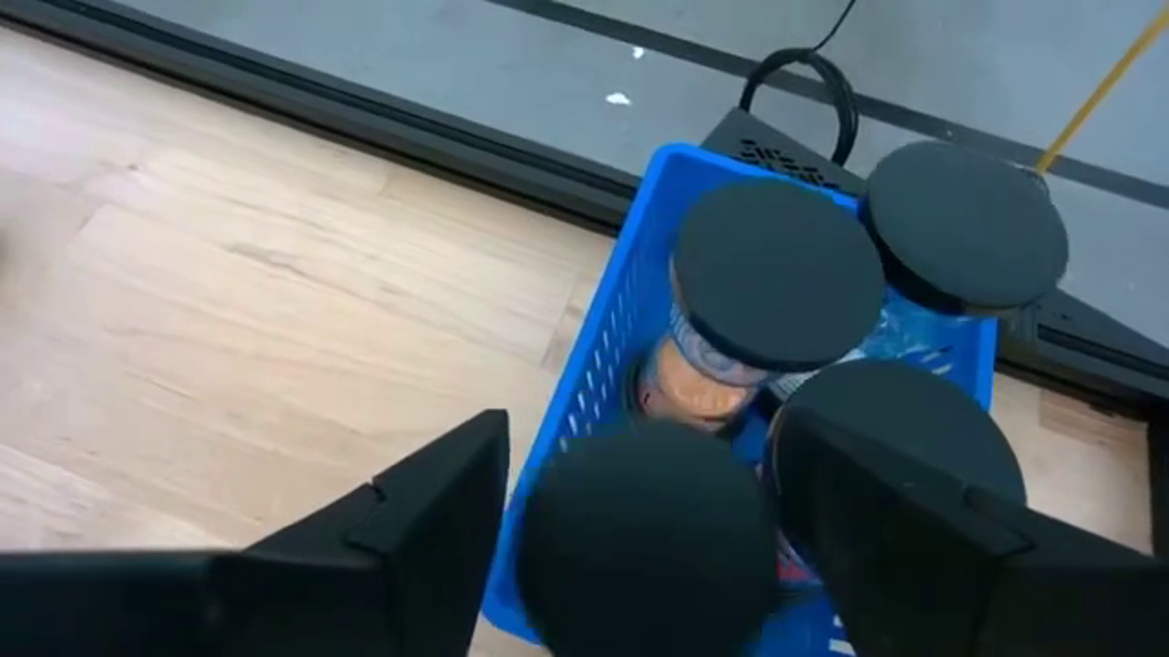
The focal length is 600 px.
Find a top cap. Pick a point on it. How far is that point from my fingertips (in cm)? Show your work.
Where the fingertips would meet: at (644, 432), depth ≈ 10.9 cm
Top cap: at (777, 261), depth ≈ 11.9 cm
Ahead = object depth − fingertip depth = 11.9 − 10.9 = 1.0 cm
Right of the fingertips ≈ 2.8 cm
Down from the fingertips ≈ -3.2 cm
Distance = √(ahead² + right² + down²) = √(1.0² + 2.8² + (-3.2)²) = 4.4 cm
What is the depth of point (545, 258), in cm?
24.3
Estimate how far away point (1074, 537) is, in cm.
6.1
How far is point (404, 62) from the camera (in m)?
1.047
